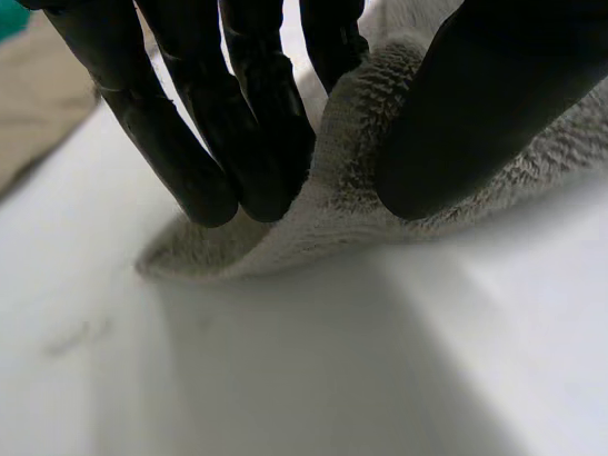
- Going by depth from the camera, is the point at x=83, y=210 the nearer one relative to the point at x=61, y=120? (Y/N)
- Y.
- Looking at this photo, what's the depth of the point at x=235, y=283? No need to be exact.
- Approx. 16 centimeters.
- Camera distance of the point at x=58, y=109? No need to be exact.
- Approx. 25 centimeters.
- How much is the distance from the point at x=56, y=97 to the point at x=235, y=283? No need to be exact.
- Approx. 17 centimeters.
- Looking from the camera, how much further away is the point at x=56, y=97 than the point at x=108, y=235? No need to be exact.
- Approx. 6 centimeters.
- Guess how far the point at x=320, y=259 is from the lens. No need to be exact.
- Approx. 15 centimeters.
